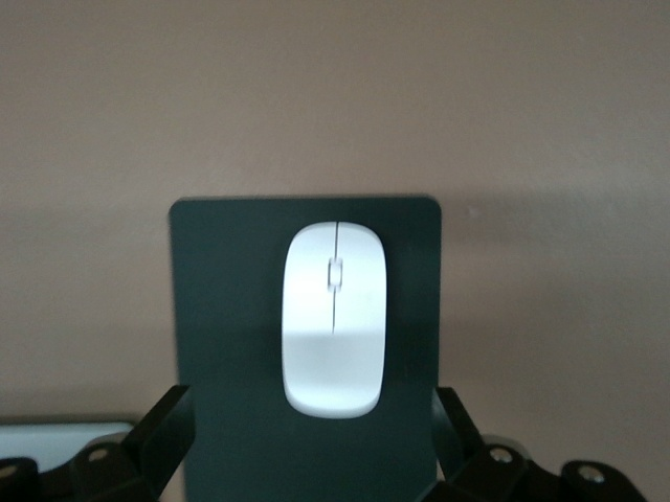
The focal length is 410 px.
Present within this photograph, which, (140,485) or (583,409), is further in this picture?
(583,409)

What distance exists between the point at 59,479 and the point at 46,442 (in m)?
0.20

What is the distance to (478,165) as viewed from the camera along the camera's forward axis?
0.777 feet

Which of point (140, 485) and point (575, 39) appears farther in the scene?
point (575, 39)

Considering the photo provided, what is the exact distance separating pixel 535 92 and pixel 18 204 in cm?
31.7

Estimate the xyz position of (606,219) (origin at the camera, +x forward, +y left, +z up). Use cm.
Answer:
(23.8, -15.9, 2.2)

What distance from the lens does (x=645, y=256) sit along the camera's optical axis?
24.0cm

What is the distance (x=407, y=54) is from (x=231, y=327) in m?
0.19

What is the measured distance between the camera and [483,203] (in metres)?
0.24

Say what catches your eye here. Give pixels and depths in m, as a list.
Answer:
- mouse (335, 319): 0.230 m

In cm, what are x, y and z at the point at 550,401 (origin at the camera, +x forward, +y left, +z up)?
(25.1, -13.2, -9.1)

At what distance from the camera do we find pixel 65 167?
244 millimetres

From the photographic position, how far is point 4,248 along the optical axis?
0.25 metres

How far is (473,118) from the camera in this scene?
23.4 cm

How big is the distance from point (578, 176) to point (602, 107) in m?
0.04

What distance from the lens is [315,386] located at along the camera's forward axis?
0.770 feet

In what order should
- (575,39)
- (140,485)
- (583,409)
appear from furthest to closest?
(583,409) > (575,39) > (140,485)

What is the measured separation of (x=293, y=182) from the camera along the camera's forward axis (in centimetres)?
24.1
